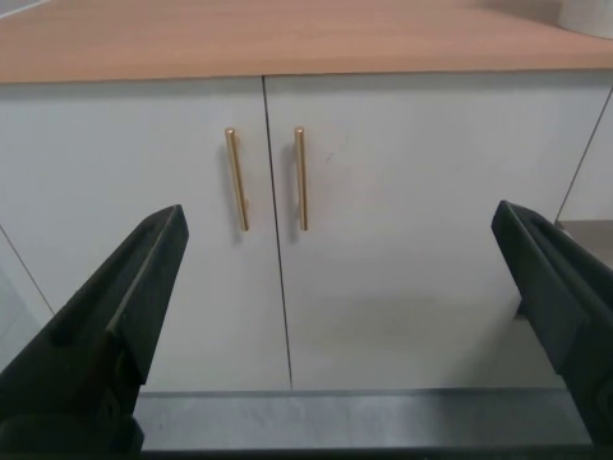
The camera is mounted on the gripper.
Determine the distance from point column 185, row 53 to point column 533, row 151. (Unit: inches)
Approximately 16.6 inches.
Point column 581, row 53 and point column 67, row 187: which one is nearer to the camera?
Point column 581, row 53.
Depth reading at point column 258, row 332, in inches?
Approximately 28.4 inches.
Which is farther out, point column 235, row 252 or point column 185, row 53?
Point column 235, row 252.
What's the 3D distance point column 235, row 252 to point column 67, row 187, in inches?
Approximately 9.1 inches.
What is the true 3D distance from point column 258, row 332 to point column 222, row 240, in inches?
Approximately 8.4 inches.
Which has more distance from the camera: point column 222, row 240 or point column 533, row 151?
Point column 222, row 240.
